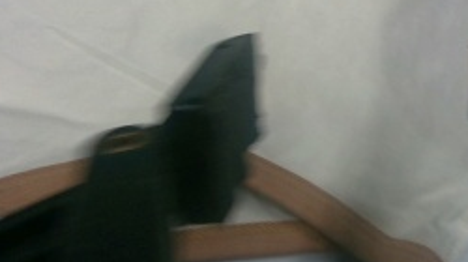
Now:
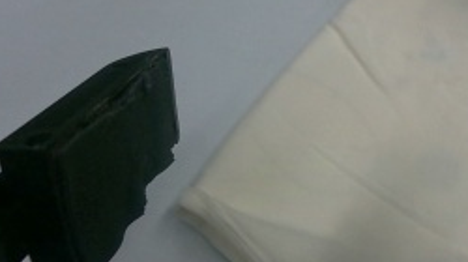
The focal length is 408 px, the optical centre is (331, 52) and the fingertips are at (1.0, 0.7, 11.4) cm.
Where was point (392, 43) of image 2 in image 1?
out of view
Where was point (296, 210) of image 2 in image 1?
[16, 91]
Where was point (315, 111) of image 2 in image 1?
out of view
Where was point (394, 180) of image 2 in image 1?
[145, 55]
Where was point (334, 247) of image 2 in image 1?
[45, 120]
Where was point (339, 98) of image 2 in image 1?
out of view
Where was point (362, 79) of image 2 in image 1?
out of view
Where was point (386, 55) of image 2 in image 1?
out of view
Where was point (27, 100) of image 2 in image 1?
out of view
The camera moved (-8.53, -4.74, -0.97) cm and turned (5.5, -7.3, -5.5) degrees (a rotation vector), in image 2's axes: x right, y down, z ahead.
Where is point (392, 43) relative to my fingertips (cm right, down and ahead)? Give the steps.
In image 1: out of view, so can't triangulate
Estimated depth ≈ 24.6 cm
Right of the camera = (x − centre x) × depth / focal length = (392 − 331) × 24.6 / 408 = 3.7 cm
Down from the camera = (y − centre y) × depth / focal length = (43 − 52) × 24.6 / 408 = -0.5 cm
Offset = (right, down, depth) − fingertips = (3.7, -0.5, 24.6) − (1.0, 0.7, 11.4) = (2.7, -1.2, 13.2) cm
Between the fingers? no
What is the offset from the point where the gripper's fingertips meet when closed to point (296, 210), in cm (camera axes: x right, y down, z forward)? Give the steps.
In image 1: (16, 91)
Lens distortion: small
With the camera's turn undone = (16, 91) rotated by (-5.5, 7.3, 5.5) degrees = (86, 100)
Shift in x = 86 − 296 = -210 px
Pixels from centre = 86 − 331 = -245 px
Depth = (focal length × move right − pixels from centre × move ahead) / shift = (408 × (-8.53) − (-245) × (-0.97)) / (-210) = (-3480.24 − 237.65) / (-210) = -3717.89 / (-210) = 17.7 cm
Right of the camera = (x − centre x) × depth / focal length = (296 − 331) × 17.7 / 408 = -1.5 cm
Down from the camera = (y − centre y) × depth / focal length = (210 − 52) × 17.7 / 408 = 6.9 cm
Offset = (right, down, depth) − fingertips = (-1.5, 6.9, 17.7) − (1.0, 0.7, 11.4) = (-2.5, 6.2, 6.3) cm
Between the fingers? no
